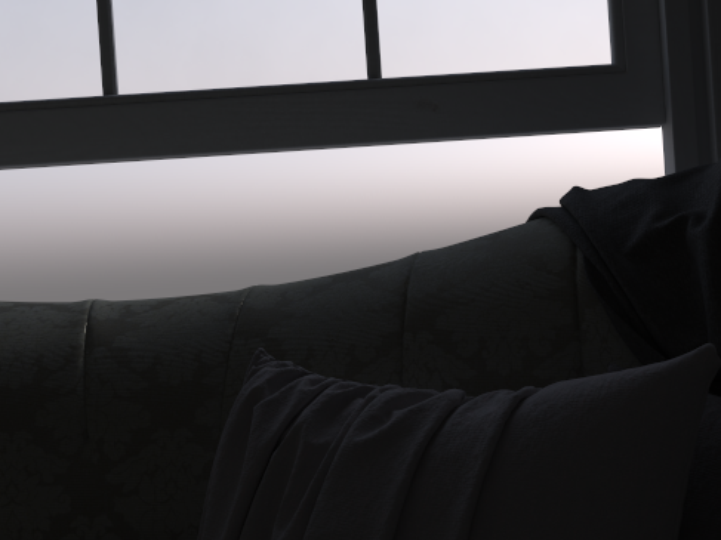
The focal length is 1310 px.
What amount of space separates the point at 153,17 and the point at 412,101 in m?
0.44

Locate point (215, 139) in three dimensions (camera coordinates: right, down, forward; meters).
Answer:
(-0.23, -0.21, 2.14)

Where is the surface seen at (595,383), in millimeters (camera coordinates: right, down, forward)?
(211, 103, 1165)

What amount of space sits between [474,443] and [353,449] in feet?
0.39

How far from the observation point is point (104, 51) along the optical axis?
85.4 inches

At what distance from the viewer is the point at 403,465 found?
3.86ft

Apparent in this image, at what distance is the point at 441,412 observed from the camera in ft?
3.99

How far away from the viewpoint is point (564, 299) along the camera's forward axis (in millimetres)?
1489

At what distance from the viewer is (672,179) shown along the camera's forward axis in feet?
5.17

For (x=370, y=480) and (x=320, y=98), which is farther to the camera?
(x=320, y=98)

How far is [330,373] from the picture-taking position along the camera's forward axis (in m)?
1.51

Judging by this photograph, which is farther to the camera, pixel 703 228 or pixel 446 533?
pixel 703 228

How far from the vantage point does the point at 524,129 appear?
6.91ft

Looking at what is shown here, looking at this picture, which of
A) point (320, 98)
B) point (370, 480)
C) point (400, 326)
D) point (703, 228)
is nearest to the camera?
point (370, 480)

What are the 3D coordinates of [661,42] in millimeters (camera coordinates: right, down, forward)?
(485, -369, 2089)

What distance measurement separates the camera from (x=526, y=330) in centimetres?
148

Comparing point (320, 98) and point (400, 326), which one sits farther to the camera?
point (320, 98)

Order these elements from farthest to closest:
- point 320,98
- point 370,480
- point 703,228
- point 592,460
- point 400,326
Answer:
point 320,98, point 400,326, point 703,228, point 370,480, point 592,460

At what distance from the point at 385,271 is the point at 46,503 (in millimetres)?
478

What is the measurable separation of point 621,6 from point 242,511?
1182 mm

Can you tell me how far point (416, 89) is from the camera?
83.4 inches

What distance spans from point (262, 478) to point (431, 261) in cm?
44

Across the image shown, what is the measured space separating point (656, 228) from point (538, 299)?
0.52ft
